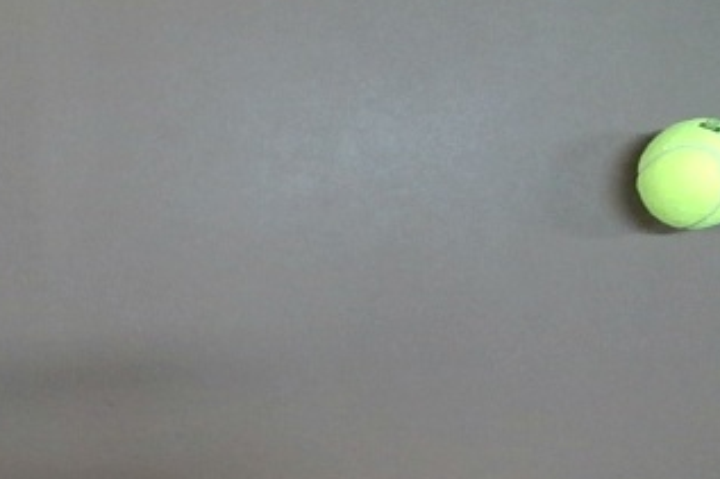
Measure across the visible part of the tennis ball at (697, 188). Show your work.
Physical size ≈ 6.5 cm
Edge pixels: (697, 119), (697, 228)
Size in pixels = 228 - 119 = 109 px
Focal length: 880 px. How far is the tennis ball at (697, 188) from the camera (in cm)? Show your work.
Depth = focal length × physical size / size in pixels = 880 × 6.5 / 109 = 52.5 cm
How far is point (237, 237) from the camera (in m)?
0.57
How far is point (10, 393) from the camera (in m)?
0.59
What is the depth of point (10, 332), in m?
0.58
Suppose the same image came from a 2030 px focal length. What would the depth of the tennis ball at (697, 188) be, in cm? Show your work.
Depth = focal length × physical size / size in pixels = 2030 × 6.5 / 109 = 121.1 cm
